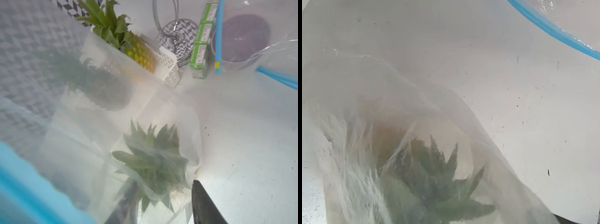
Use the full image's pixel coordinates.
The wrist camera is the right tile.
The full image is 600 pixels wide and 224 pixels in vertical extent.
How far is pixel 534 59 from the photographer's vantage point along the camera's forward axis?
49.8cm

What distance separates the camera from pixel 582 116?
1.901 feet

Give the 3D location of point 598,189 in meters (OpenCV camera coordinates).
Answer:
(0.349, 0.176, 0.651)

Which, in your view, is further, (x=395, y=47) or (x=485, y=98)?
(x=485, y=98)

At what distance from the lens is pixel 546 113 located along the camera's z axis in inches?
21.02

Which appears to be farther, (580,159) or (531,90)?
(580,159)

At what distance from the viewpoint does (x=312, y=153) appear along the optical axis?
38.8cm

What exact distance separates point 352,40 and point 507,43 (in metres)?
0.222

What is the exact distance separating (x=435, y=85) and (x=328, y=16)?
0.143 metres

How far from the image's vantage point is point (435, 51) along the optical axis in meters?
0.417

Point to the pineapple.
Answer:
[424,196]

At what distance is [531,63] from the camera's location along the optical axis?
1.628 feet

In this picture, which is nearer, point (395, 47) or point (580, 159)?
point (395, 47)

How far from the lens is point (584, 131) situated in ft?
1.943

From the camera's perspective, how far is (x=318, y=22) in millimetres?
361

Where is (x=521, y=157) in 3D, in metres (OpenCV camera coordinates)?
(0.130, 0.079, 0.528)

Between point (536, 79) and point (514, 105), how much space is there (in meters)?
0.065

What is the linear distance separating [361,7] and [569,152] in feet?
1.482
